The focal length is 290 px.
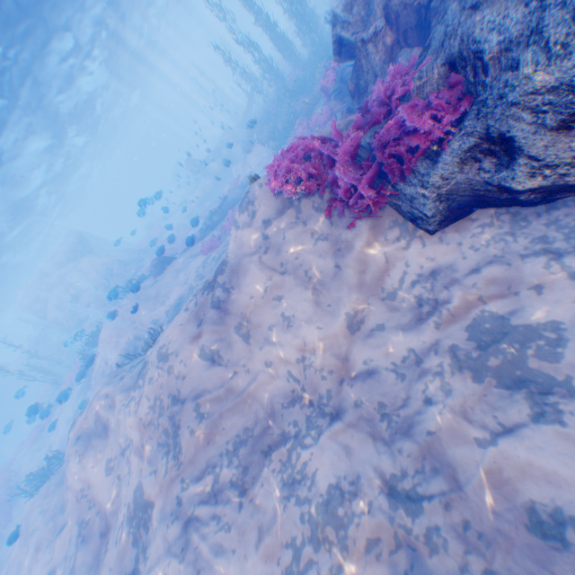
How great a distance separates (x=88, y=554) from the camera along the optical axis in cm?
703

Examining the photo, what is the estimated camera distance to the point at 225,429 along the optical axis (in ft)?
18.0

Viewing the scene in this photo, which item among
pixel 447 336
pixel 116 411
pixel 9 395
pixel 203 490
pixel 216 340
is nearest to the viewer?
pixel 447 336

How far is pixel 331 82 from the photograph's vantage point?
37.9 ft

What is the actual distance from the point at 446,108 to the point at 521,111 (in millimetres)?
1072

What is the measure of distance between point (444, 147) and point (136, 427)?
335 inches

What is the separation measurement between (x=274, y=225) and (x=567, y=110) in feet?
15.1

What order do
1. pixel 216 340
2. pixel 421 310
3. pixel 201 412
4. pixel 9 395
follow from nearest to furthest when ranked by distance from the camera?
pixel 421 310
pixel 201 412
pixel 216 340
pixel 9 395

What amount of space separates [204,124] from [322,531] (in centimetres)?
7111

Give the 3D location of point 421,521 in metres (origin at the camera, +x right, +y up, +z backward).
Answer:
(1.55, -2.71, -3.33)

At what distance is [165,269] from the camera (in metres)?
18.2

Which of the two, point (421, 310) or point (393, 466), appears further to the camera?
point (421, 310)

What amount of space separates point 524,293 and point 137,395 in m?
8.20

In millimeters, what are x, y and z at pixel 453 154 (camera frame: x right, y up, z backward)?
(2426, 1939, -4207)

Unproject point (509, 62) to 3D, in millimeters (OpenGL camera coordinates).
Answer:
(2693, 2726, -3482)

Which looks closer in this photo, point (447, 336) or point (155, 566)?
point (447, 336)

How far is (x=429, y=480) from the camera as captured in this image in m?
3.55

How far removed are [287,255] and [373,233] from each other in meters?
1.75

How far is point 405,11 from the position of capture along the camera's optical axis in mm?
6660

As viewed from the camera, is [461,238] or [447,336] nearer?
[447,336]

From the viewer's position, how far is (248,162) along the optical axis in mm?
23625

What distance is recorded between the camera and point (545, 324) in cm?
371

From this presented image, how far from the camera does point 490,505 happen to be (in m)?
3.11
